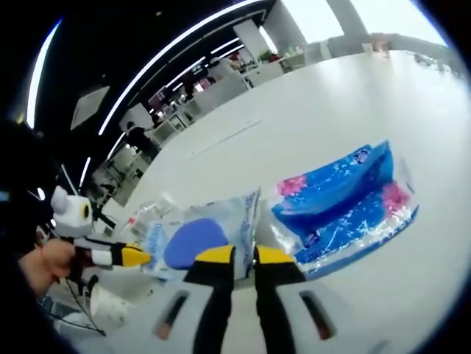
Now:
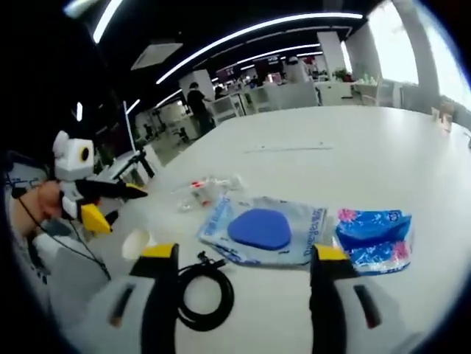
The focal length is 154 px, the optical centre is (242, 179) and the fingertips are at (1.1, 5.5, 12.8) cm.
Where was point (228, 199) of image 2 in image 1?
[160, 224]
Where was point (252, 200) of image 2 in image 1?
[182, 216]
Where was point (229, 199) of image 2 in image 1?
[161, 223]
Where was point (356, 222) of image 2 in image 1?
[309, 188]
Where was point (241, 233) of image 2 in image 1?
[176, 257]
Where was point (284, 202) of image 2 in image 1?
[211, 204]
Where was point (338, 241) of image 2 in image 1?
[283, 228]
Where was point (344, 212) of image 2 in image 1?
[287, 184]
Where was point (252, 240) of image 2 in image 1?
[187, 261]
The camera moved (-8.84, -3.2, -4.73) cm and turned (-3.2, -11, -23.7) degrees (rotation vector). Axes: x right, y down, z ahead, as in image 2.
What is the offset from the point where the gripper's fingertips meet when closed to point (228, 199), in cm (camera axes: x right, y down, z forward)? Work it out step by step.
Match in image 1: (160, 224)
Lens distortion: too large to triangulate
Estimated depth: about 31.7 cm
Right of the camera = (x - centre x) * depth / focal length = (228 - 242) * 31.7 / 154 = -2.9 cm
Down from the camera = (y - centre y) * depth / focal length = (199 - 179) * 31.7 / 154 = 4.1 cm
From the fingertips = (right, down, depth) - fingertips = (-2.9, 4.1, 31.7) - (1.1, 5.5, 12.8) = (-4.0, -1.4, 18.9) cm
Is that point where the fingertips would close? no
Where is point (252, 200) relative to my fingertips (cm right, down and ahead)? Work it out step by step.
Match in image 1: (182, 216)
Lens distortion: too large to triangulate
Estimated depth: about 30.4 cm
Right of the camera: about 1.8 cm
Down from the camera: about 4.3 cm
From the fingertips = (right, down, depth) - fingertips = (1.8, 4.3, 30.4) - (1.1, 5.5, 12.8) = (0.7, -1.2, 17.6) cm
Is that point where the fingertips would close? no
